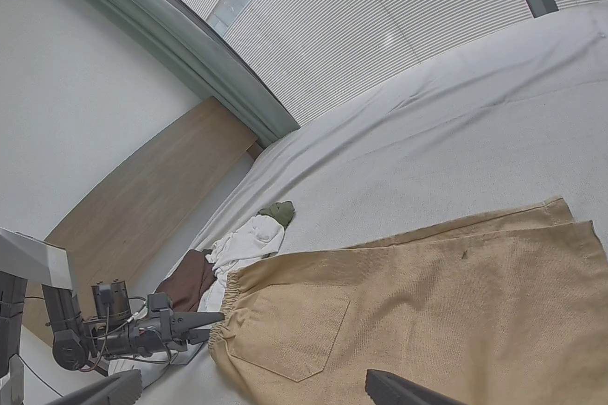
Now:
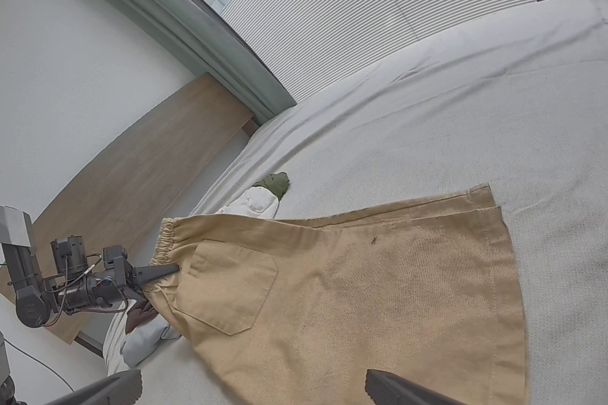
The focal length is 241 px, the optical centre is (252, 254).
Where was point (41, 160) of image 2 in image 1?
[50, 181]
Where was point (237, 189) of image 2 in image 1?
[241, 216]
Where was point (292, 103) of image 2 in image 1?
[296, 126]
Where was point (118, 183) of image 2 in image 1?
[125, 205]
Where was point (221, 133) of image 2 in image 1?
[226, 156]
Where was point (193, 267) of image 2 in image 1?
moved
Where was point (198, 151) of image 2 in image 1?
[204, 174]
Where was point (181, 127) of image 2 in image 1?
[187, 150]
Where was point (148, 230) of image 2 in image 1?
[155, 253]
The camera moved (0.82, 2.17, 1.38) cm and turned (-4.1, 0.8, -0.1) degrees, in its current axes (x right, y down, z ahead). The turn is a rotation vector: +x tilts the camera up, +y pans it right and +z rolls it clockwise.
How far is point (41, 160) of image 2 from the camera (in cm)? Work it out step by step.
In image 1: (50, 181)
Lens distortion: too large to triangulate
Depth by eye: about 76.6 cm
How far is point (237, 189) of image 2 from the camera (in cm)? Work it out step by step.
In image 1: (241, 216)
Lens distortion: small
Corrected for the turn = (241, 216) rotated by (4.1, -0.8, 0.1) degrees = (238, 198)
Parallax in y = 198 - 189 = 9 px, too small to triangulate
Depth by eye: about 79.5 cm
